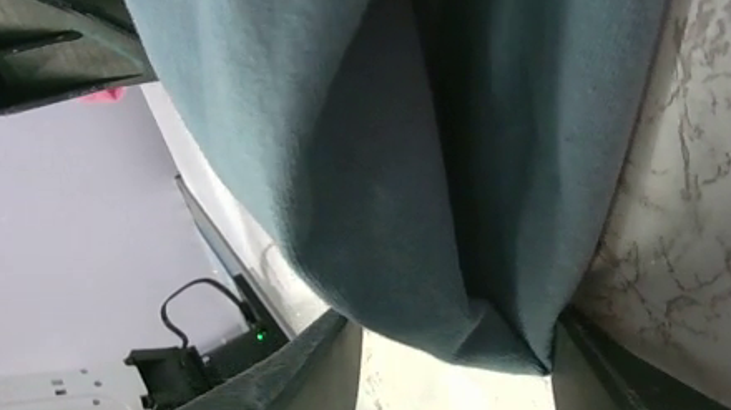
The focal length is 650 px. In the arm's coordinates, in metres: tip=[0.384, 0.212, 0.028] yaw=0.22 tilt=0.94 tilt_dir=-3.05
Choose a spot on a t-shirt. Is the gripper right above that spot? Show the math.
T-shirt: pixel (399, 77)
Going straight down, the gripper lands at: (525, 275)
Offset right in the image ≈ -0.004 m
Offset up in the image ≈ 0.063 m
Image right, in the arm's axes = (cos(yaw), sin(yaw)) = (cos(0.22), sin(0.22)) = (0.976, 0.218)
Image up, in the arm's axes = (-sin(yaw), cos(yaw)) = (-0.218, 0.976)
Move = offset right × image right + offset up × image up = -0.004 × (0.976, 0.218) + 0.063 × (-0.218, 0.976) = (-0.018, 0.061) m
New position = tip + move = (0.384, 0.212) + (-0.018, 0.061) = (0.366, 0.273) m
Length of the move = √((-0.018)² + 0.061²) = 0.064 m
Lined up (within 0.02 m)? 0.064 ≥ 0.02, so no
